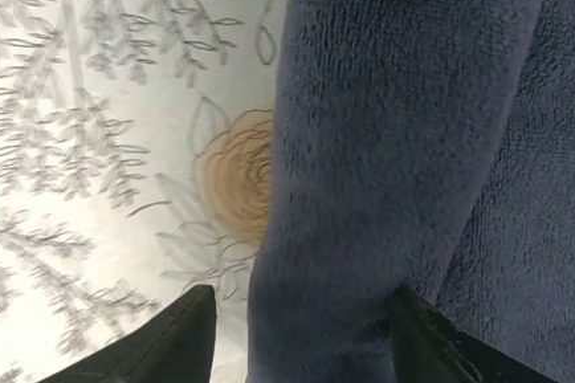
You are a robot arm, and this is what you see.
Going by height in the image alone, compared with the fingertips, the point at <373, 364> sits lower.
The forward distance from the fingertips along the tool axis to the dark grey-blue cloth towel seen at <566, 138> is 3.1 centimetres.
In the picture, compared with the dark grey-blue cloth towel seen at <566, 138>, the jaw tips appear lower.
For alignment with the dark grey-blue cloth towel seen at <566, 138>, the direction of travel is right.
